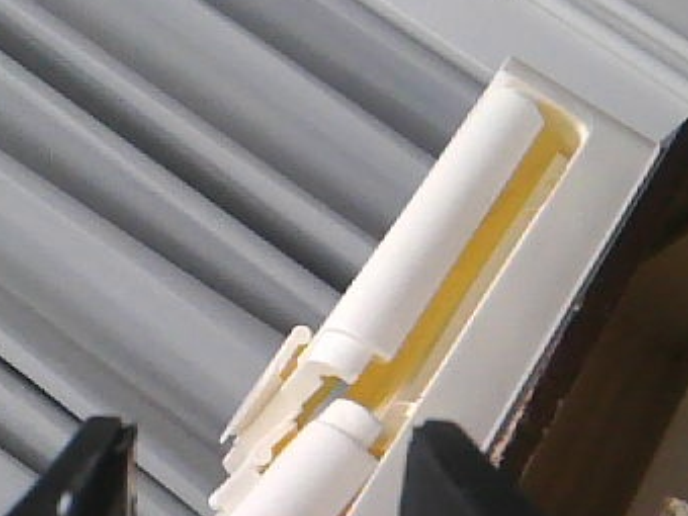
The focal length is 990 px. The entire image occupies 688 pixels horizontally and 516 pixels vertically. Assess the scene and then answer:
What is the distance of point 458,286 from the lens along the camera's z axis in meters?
0.372

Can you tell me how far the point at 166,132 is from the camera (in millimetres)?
973

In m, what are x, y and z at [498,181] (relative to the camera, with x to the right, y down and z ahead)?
(0.060, -0.030, 0.391)

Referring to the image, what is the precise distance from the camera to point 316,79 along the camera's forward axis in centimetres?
104.6

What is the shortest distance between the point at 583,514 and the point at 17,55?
0.776 meters

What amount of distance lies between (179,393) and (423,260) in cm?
54.3

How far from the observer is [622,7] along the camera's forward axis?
1.142m

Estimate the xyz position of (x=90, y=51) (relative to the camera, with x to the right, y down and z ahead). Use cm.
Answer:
(-25.6, -20.8, 98.3)

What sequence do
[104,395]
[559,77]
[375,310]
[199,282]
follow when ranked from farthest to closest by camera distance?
[559,77], [199,282], [104,395], [375,310]

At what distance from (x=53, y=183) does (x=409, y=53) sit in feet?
1.356

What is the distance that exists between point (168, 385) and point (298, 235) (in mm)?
195

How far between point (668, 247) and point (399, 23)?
0.724 meters

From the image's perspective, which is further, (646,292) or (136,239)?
(136,239)

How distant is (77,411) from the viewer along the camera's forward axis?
817 mm

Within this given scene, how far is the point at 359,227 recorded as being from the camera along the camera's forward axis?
3.207ft

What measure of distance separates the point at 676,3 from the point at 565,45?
0.529 feet

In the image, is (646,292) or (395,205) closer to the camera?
(646,292)

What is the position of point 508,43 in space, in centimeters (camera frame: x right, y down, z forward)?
(18.3, -24.0, 112.1)

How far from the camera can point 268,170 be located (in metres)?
0.970

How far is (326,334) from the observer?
0.362 metres

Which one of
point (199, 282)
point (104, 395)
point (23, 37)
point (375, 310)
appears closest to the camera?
point (375, 310)

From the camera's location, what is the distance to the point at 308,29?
110.0cm

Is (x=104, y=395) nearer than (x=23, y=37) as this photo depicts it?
Yes
